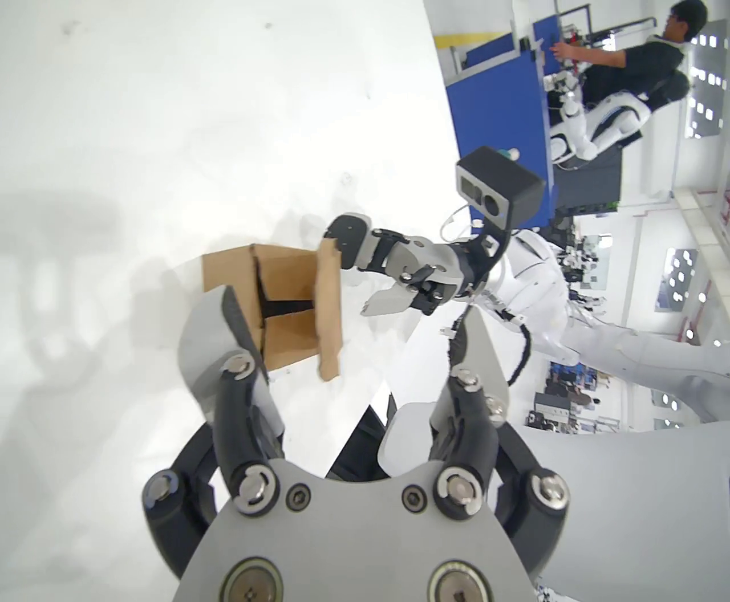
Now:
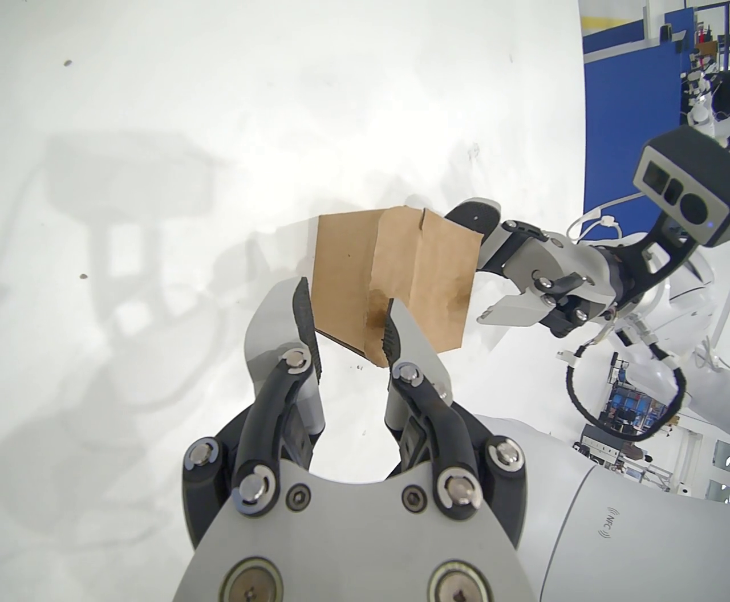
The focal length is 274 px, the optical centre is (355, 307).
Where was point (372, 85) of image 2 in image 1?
[238, 140]
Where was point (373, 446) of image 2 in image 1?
[305, 445]
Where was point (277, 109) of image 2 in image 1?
[151, 173]
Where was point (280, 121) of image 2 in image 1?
[156, 182]
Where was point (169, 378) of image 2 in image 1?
[86, 413]
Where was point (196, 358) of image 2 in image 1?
[109, 392]
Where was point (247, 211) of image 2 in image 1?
[136, 259]
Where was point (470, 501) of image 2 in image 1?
on the gripper
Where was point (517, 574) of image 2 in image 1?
on the gripper
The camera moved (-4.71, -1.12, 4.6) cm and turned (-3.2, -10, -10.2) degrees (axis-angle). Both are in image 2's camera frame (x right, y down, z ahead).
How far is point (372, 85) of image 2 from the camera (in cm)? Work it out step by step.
In image 1: (238, 140)
Lens distortion: too large to triangulate
Estimated depth ≈ 19.7 cm
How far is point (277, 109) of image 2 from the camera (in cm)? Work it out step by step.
In image 1: (151, 173)
Lens distortion: too large to triangulate
Estimated depth ≈ 16.0 cm
